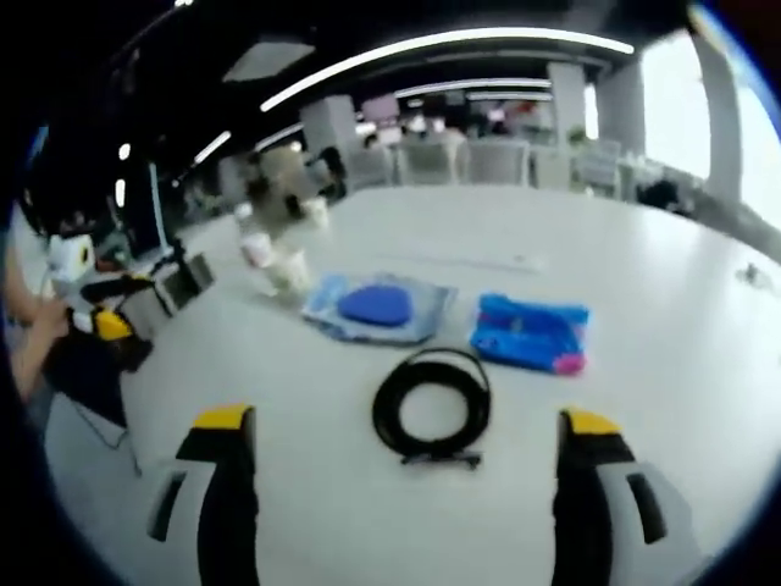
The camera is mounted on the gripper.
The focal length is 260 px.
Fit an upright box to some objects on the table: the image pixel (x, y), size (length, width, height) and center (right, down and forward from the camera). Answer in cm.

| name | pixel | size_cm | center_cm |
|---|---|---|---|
| blue plastic packet | [535, 336] | [12.6, 6.5, 4.0] | [14.7, 4.4, 23.9] |

